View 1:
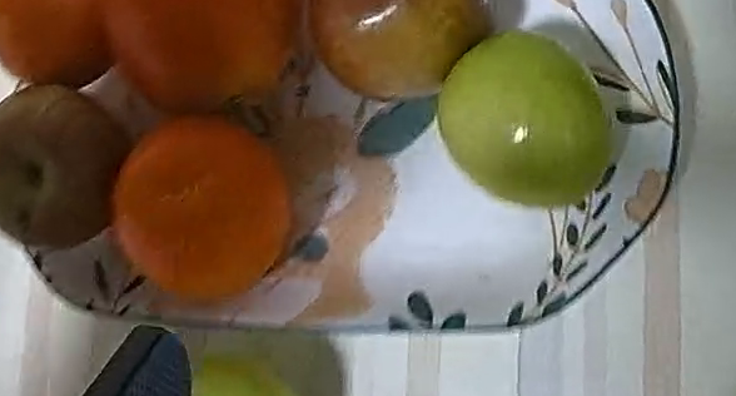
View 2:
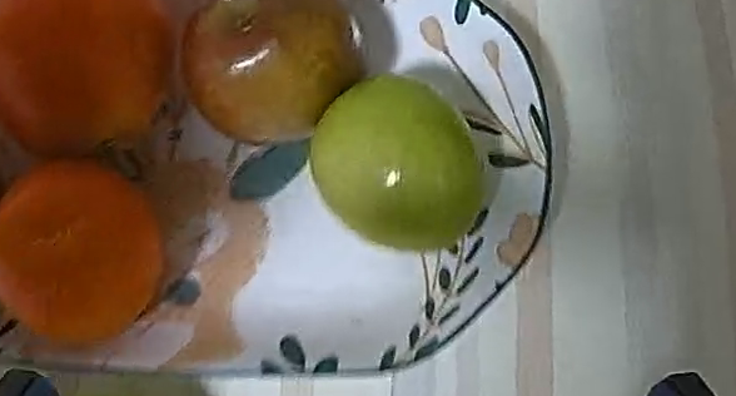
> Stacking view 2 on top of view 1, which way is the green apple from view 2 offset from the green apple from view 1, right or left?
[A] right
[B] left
[B]
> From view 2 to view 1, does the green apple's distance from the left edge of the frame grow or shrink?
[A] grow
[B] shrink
[A]
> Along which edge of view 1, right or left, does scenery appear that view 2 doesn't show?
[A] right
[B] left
[B]
